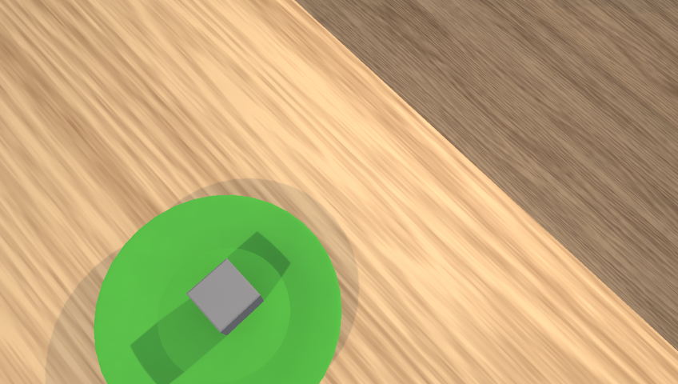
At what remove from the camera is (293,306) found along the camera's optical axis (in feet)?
1.21

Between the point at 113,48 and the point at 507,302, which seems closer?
the point at 507,302

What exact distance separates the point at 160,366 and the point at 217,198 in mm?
128

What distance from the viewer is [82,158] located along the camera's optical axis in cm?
40.2

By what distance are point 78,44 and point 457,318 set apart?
16.12 inches

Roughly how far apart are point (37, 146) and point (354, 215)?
272 millimetres

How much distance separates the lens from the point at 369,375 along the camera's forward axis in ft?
1.19

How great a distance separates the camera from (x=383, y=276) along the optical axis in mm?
389

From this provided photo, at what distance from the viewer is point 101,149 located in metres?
0.41

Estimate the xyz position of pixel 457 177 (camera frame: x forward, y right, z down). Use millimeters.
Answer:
(424, 105, -13)

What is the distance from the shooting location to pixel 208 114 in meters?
0.42

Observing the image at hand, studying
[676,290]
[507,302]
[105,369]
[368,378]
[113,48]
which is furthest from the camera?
[676,290]

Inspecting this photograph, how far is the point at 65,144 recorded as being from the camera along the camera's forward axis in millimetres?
405

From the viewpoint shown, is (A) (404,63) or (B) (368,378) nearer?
(B) (368,378)

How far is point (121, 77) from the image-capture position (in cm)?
43.0

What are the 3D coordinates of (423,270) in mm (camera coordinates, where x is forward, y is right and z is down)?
(393, 69, 64)

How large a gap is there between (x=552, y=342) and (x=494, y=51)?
1111 mm
